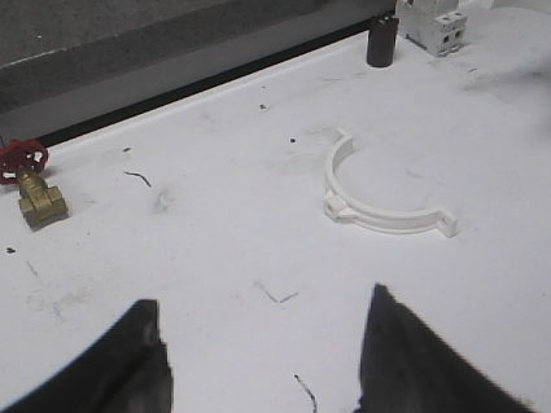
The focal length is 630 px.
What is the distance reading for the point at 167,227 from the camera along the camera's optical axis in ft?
1.737

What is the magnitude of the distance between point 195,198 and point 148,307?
17.51 inches

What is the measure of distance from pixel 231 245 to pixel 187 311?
7.2 cm

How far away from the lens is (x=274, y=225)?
1.738 ft

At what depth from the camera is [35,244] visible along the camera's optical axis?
517 millimetres

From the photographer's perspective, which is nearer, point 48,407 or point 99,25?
point 48,407

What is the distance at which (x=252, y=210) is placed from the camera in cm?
54.4

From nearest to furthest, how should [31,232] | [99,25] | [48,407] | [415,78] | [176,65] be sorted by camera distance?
[48,407] → [31,232] → [99,25] → [176,65] → [415,78]

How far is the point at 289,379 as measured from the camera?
0.427 meters

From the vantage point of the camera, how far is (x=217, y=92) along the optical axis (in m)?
0.671

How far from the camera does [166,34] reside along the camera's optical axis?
0.603 m

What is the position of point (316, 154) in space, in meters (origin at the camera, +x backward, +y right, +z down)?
(-0.597, 0.039, -0.049)

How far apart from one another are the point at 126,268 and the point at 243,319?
0.344 ft

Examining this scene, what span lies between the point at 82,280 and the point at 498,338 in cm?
30.9

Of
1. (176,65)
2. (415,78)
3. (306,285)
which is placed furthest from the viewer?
(415,78)

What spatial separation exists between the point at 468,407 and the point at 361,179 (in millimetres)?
494

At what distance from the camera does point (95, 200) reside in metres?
0.554

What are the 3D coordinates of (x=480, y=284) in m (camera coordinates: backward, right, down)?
(-0.484, 0.155, 0.059)

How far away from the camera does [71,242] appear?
51.8 centimetres

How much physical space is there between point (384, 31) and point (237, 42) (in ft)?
0.511

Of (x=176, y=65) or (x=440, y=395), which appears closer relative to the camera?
(x=440, y=395)

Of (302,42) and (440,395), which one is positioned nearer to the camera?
(440,395)

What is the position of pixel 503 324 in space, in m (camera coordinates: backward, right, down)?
(-0.457, 0.162, 0.084)
